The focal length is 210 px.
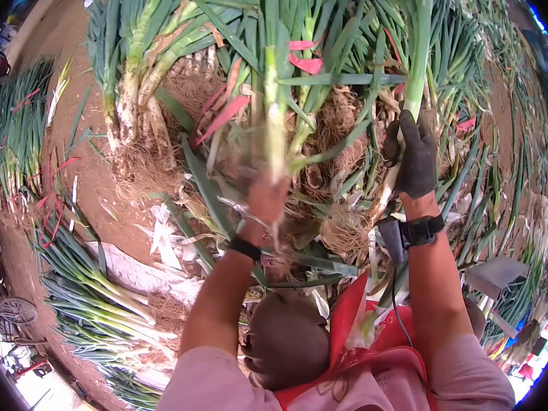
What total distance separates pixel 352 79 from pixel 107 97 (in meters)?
0.58

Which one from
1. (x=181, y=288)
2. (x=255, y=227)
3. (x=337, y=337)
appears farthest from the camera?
(x=181, y=288)

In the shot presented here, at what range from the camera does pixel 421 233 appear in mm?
232

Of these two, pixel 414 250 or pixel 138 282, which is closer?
pixel 414 250

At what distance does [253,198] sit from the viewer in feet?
1.29

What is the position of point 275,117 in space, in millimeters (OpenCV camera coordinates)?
(4, -172, 387)

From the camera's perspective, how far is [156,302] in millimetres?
627

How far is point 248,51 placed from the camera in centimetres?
39.6

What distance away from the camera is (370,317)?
0.43 meters

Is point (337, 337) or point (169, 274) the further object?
point (169, 274)

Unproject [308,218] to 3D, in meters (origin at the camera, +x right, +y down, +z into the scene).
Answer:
(0.092, 0.035, 0.558)

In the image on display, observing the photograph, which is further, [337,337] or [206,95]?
[206,95]

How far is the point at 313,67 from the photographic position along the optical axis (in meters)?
0.41

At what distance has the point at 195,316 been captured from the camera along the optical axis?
0.851ft

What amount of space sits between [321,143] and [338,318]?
14.73 inches

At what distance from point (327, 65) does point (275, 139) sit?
241 millimetres

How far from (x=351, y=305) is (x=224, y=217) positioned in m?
0.33

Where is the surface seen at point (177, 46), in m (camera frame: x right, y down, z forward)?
(-0.216, -0.354, 0.335)

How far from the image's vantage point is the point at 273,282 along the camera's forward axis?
1.519 feet

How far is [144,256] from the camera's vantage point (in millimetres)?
643

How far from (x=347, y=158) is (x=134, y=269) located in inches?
32.57

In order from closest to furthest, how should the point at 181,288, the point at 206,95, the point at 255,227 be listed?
the point at 255,227 < the point at 206,95 < the point at 181,288

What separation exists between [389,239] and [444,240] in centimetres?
8.7
